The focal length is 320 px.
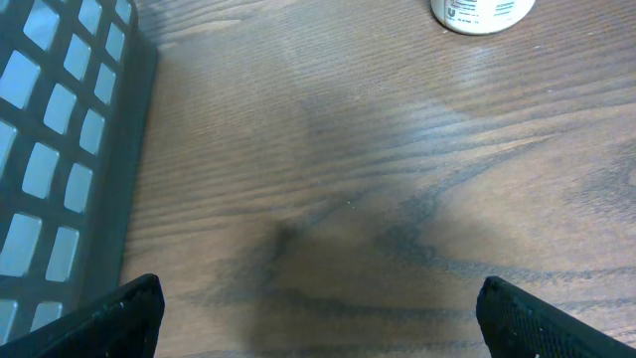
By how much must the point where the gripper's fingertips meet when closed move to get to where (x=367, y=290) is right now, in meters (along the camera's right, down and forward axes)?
(0.026, 0.026, 0.078)

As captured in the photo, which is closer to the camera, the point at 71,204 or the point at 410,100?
the point at 71,204

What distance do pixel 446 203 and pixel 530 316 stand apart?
0.11 m

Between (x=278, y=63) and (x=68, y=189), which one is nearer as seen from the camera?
(x=68, y=189)

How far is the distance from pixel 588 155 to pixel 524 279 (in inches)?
3.09

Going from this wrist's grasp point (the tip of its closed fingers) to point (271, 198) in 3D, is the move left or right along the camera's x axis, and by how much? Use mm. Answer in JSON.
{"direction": "left", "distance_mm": 30}

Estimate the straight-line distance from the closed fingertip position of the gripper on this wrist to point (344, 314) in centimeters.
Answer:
8.6

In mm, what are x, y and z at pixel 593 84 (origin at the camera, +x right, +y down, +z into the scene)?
(161, -56, 187)

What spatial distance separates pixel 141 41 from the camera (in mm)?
263

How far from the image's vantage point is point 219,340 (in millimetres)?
180

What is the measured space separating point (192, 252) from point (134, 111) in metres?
0.12

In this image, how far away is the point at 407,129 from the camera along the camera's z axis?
7.98 inches

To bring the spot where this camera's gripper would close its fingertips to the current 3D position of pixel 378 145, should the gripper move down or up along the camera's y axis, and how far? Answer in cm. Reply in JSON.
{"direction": "up", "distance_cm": 5.5}

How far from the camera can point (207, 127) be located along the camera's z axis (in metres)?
0.24

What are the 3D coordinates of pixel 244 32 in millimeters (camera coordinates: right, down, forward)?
(-63, -123, 268)

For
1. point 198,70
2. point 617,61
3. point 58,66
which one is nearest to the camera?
point 58,66

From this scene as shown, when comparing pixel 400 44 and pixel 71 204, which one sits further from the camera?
pixel 400 44

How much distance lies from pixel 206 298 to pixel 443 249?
0.14 metres

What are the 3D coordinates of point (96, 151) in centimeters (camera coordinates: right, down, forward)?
(-13.3, -1.7, 19.1)

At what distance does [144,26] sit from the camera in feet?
0.98

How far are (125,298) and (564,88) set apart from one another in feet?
0.78

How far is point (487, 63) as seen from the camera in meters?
0.21

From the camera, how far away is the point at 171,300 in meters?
0.19

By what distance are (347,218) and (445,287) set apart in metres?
0.06

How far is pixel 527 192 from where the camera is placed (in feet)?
0.57

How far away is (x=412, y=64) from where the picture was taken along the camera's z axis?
0.22 metres

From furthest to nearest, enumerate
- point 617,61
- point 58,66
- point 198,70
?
point 198,70 > point 617,61 > point 58,66
